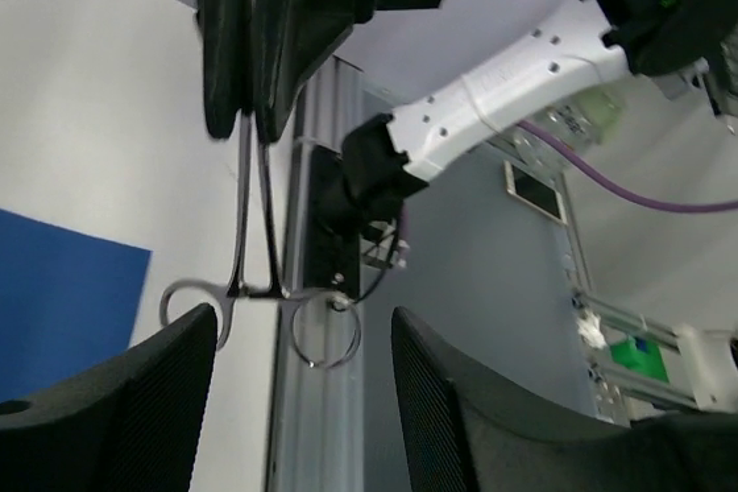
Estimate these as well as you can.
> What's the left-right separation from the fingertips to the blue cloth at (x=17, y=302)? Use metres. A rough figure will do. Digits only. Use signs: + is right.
-0.23
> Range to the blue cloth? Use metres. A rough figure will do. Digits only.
0.40
